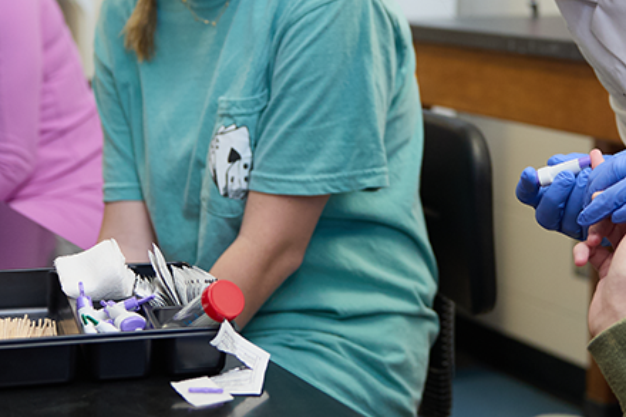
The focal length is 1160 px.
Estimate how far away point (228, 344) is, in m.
0.882
